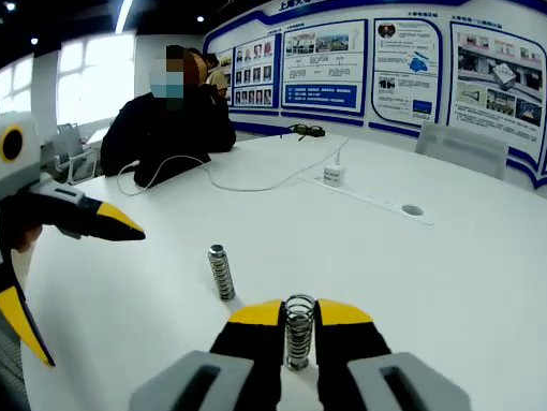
Depth estimate for the spring @ (299, 331), please.
[A] 6.8 centimeters
[B] 4.2 centimeters
[C] 2.6 centimeters
[D] 10.9 centimeters
D
Pick the nearer of pixel (442, 326) and pixel (388, 82).
[A] pixel (442, 326)
[B] pixel (388, 82)
A
please estimate depth for pixel (346, 232)
[A] 29.6 centimeters
[B] 62.7 centimeters
[C] 6.6 centimeters
[D] 14.0 centimeters
A
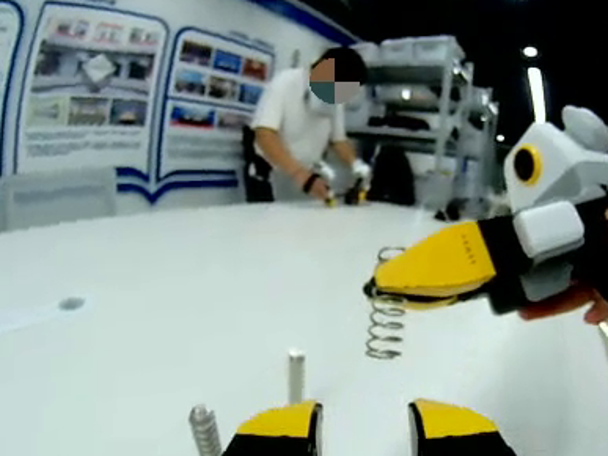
Depth estimate for the bare pin @ (294, 373), please.
[A] 22.3 centimeters
[B] 9.3 centimeters
[C] 34.6 centimeters
[D] 14.4 centimeters
A
Pick the nearer of pixel (307, 18) and the sprung pin @ (206, 437).
[A] the sprung pin @ (206, 437)
[B] pixel (307, 18)
A
please estimate depth for pixel (211, 51)
[A] 122.0 centimeters
[B] 716.8 centimeters
[C] 220.1 centimeters
[D] 397.2 centimeters
C
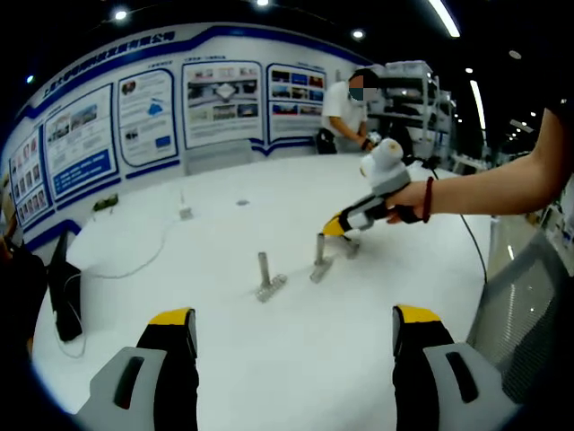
Depth estimate for pixel (381, 318), please.
[A] 20.4 centimeters
[B] 34.9 centimeters
A
Pick the nearer of the pins @ (265, 270) and pixel (295, 243).
[A] the pins @ (265, 270)
[B] pixel (295, 243)
A
please estimate depth for pixel (294, 242)
[A] 36.9 centimeters
[B] 57.0 centimeters
A
